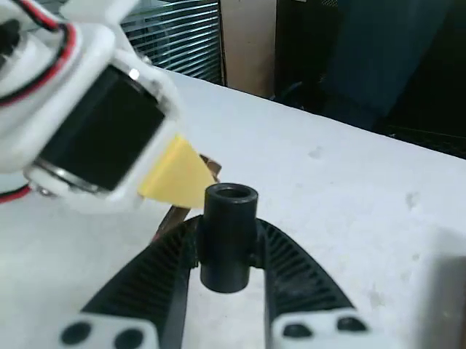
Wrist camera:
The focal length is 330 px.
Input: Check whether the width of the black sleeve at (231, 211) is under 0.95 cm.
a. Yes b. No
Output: b. No
